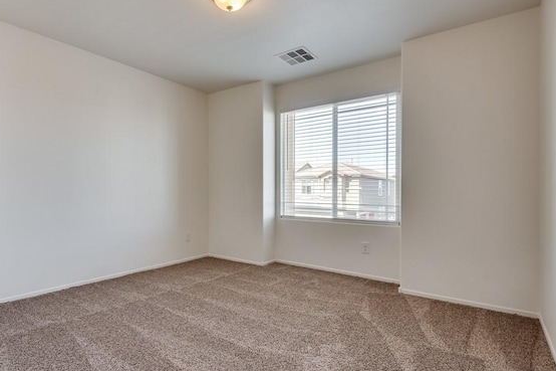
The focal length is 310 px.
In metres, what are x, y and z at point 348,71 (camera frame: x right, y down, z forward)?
(0.85, -1.37, 3.83)

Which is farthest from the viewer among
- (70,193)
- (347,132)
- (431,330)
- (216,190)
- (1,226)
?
(216,190)

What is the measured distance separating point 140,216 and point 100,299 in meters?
1.23

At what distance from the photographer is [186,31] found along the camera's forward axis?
2955 millimetres

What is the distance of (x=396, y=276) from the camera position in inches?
136

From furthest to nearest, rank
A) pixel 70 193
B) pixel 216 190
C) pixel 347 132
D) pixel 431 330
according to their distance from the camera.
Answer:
pixel 216 190 > pixel 347 132 > pixel 70 193 > pixel 431 330

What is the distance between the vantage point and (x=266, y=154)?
4.28 m

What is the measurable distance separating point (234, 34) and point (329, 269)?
2842 mm

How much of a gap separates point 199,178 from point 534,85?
391cm

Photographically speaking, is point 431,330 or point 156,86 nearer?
point 431,330

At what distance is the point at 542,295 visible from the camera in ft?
7.86

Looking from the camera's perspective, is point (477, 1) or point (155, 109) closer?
point (477, 1)

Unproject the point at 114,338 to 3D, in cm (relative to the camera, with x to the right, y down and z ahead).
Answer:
(-111, 104, 209)

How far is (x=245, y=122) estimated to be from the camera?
4.40 metres

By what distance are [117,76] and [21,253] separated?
2118 mm

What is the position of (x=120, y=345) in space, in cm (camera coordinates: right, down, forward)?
(-102, 104, 200)

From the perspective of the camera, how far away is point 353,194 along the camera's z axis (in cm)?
381

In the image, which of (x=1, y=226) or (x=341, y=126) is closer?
(x=1, y=226)

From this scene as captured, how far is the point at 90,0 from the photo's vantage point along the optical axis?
2465 mm

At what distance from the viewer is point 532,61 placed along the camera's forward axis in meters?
2.58

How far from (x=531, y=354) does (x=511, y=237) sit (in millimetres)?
986

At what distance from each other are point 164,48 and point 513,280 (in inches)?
154

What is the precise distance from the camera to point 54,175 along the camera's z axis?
3.09m
